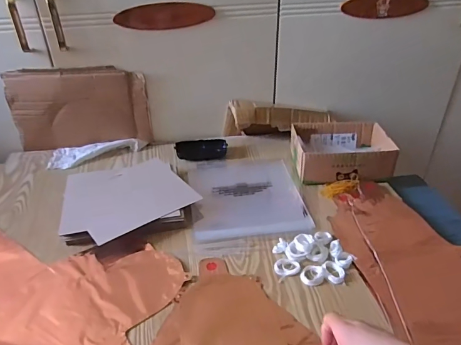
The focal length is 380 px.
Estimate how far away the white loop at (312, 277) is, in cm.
54.9
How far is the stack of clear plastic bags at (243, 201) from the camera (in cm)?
70.9
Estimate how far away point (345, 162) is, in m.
0.74
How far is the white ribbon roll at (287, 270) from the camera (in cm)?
56.0
